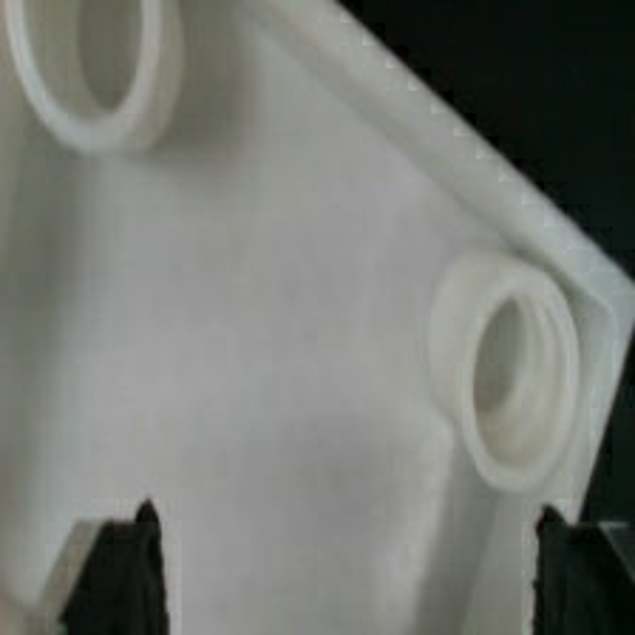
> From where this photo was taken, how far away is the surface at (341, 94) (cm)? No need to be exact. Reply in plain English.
The surface at (341, 94) sits 14 centimetres from the camera.
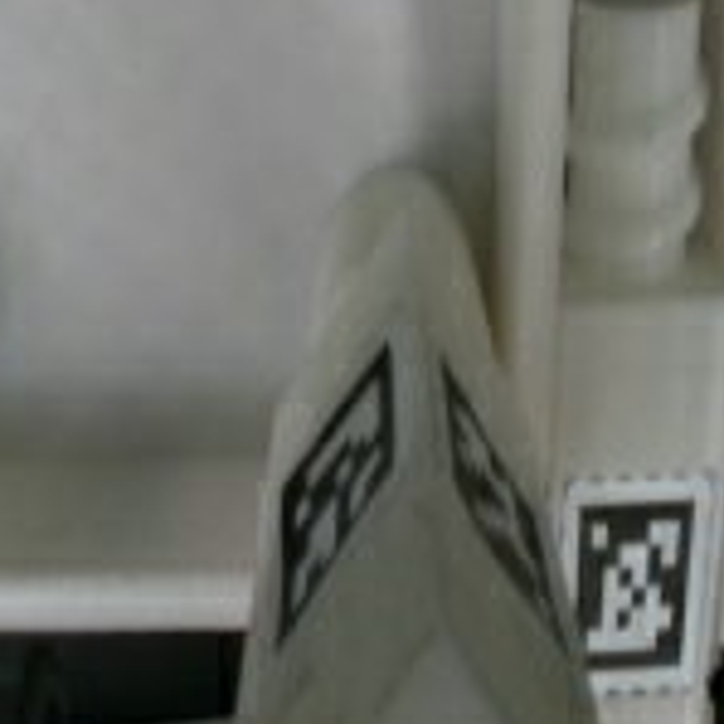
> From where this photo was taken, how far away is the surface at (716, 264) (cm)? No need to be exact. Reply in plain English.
The surface at (716, 264) sits 14 centimetres from the camera.
